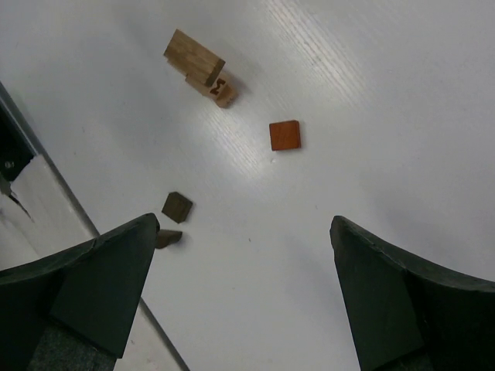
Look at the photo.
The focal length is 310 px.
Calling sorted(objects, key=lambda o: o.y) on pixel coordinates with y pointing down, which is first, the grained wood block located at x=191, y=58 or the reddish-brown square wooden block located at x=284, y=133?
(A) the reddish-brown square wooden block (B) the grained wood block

B

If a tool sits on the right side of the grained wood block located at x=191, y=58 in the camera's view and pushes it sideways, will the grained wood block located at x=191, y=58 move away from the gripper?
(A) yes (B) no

A

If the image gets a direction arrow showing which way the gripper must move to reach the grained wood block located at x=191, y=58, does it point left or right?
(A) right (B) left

B

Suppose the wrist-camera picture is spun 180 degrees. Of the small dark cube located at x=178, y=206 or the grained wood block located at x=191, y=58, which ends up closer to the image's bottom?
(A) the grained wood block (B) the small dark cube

A

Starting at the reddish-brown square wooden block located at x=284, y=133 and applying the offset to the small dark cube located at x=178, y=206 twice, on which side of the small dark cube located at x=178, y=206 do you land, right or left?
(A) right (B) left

B

